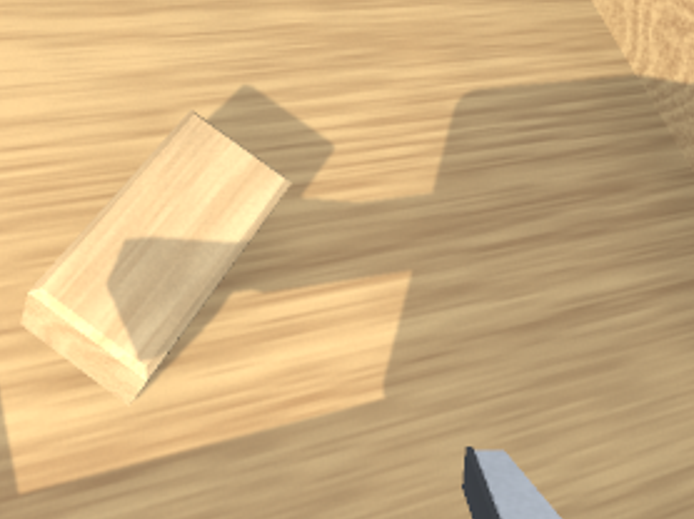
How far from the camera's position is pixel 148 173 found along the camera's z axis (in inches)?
6.35

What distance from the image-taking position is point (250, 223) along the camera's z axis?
0.17m

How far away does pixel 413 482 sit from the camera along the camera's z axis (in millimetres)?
177

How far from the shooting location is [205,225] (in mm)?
162

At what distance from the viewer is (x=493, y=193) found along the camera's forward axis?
0.22 m

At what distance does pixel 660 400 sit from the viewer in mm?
209

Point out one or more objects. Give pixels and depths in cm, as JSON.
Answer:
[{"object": "block", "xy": [153, 255], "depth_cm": 15.5}]

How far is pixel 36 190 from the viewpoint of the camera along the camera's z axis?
171 mm

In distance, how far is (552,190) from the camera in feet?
0.73
